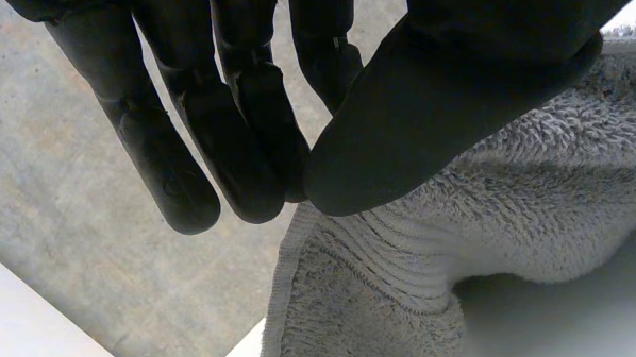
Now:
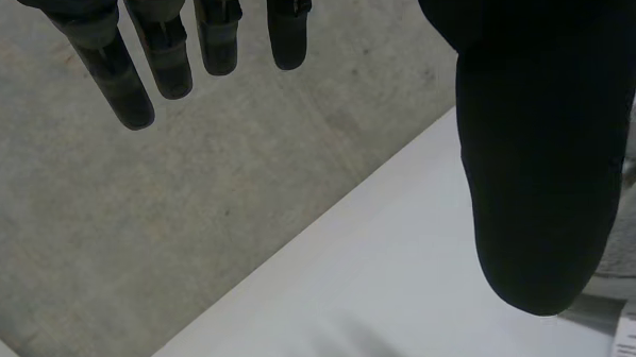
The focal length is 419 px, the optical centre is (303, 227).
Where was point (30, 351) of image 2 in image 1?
[123, 351]
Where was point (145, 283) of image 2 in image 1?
[220, 278]
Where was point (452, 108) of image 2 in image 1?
hidden
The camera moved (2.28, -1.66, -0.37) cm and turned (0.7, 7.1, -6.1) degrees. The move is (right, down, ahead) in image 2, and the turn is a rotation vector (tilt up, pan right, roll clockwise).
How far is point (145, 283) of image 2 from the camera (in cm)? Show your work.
Same point in image 1: (220, 278)
Lens distortion: small
Corrected for the turn = (220, 278) rotated by (-0.7, -7.1, 6.1) degrees = (159, 273)
Disparity in x = 159 - 145 = 14 px
Pixels from centre = 159 - 303 = -144 px
Depth = (focal length · move right - pixels from centre · move ahead) / disparity = (419 · 2.28 - (-144) · (-0.37)) / 14 = (955.32 - 53.28) / 14 = 902.04 / 14 = 64.4 cm
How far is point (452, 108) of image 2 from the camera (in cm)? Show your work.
Same point in image 1: hidden, so can't triangulate
Estimated depth ≈ 73.6 cm
